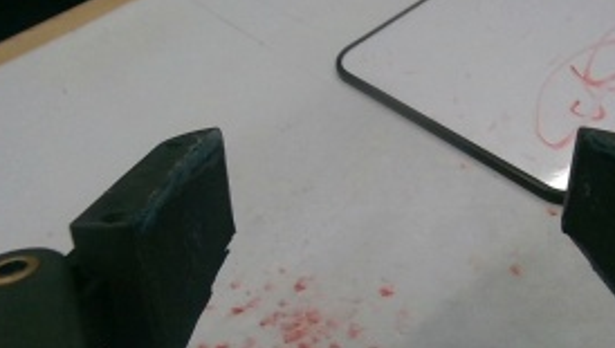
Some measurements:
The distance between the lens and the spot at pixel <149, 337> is 81 millimeters.
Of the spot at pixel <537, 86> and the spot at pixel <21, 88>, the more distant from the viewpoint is the spot at pixel <21, 88>.
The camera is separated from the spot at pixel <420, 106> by 224 millimeters.
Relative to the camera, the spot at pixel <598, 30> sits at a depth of 226 millimeters.
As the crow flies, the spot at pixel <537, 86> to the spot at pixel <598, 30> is 52 millimeters.
